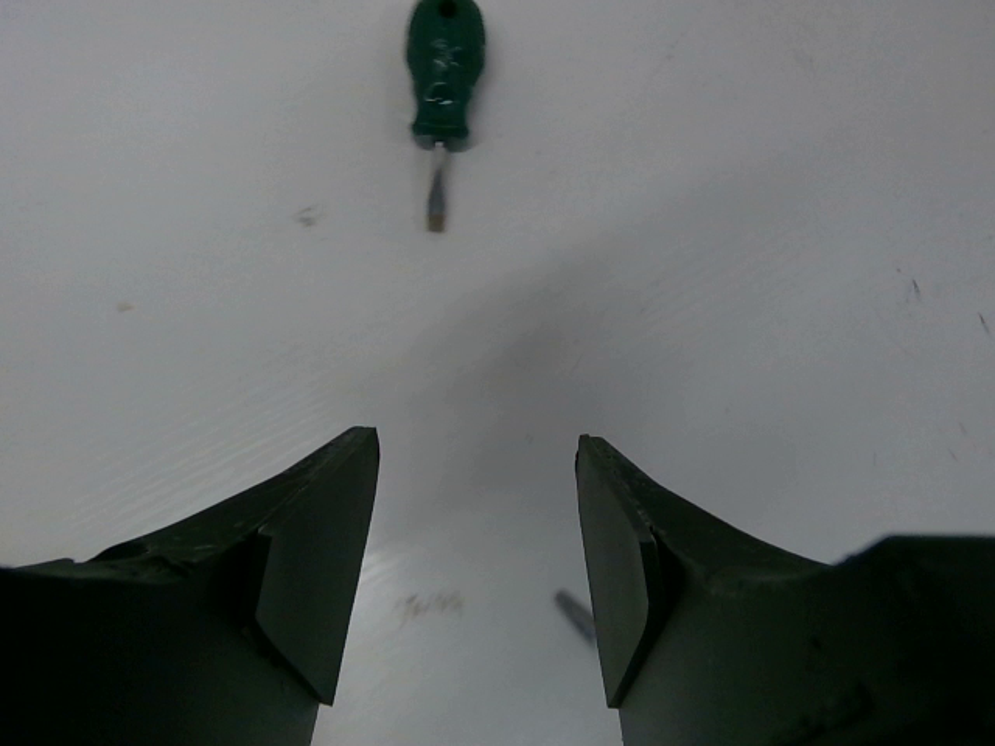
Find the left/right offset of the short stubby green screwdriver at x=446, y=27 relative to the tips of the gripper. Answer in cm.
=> left by 1.5 centimeters
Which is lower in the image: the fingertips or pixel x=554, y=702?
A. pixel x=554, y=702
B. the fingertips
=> A. pixel x=554, y=702
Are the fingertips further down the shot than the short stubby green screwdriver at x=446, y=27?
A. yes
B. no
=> A. yes
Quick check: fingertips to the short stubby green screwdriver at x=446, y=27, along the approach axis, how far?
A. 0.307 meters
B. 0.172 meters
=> B. 0.172 meters
